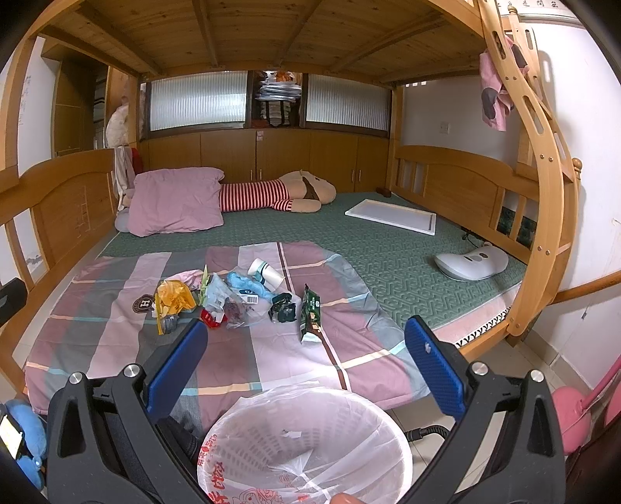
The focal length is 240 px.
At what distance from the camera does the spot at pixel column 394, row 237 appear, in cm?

102.6

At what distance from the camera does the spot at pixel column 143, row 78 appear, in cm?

97.4

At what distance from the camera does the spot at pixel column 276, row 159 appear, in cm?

156.6

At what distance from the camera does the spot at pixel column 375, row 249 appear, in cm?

90.9

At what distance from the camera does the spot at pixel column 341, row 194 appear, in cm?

171.8

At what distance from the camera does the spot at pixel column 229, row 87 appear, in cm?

131.1

